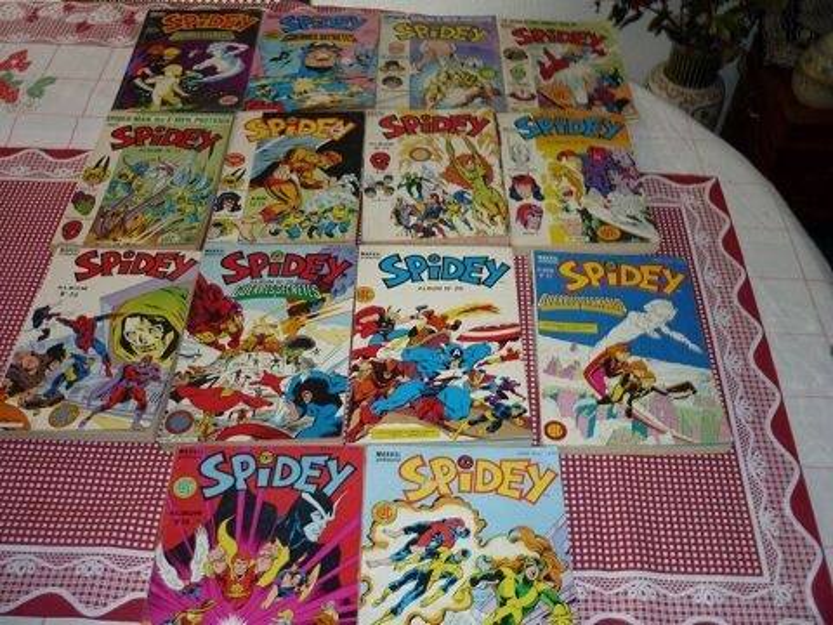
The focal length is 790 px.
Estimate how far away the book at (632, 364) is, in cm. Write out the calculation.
Edges: (632, 254), (632, 451)
Physical span ≈ 19.9 cm
Span in the image = 451 − 254 = 197 px
Depth = focal length × physical span / span in the image = 790 × 19.9 / 197 = 79.8 cm
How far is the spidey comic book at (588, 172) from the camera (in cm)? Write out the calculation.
Edges: (498, 116), (655, 247)
Physical span ≈ 25.1 cm
Span in the image = √((655 − 498)² + (247 − 116)²) = 204 px
Depth = focal length × physical span / span in the image = 790 × 25.1 / 204 = 97.2 cm
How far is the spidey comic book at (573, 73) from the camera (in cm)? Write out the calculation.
Edges: (502, 67), (624, 68)
Physical span ≈ 17.4 cm
Span in the image = √((624 − 502)² + (68 − 67)²) = 122 px
Depth = focal length × physical span / span in the image = 790 × 17.4 / 122 = 112.7 cm
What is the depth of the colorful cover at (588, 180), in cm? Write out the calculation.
Edges: (498, 115), (655, 247)
Physical span ≈ 25.2 cm
Span in the image = √((655 − 498)² + (247 − 115)²) = 205 px
Depth = focal length × physical span / span in the image = 790 × 25.2 / 205 = 97.1 cm
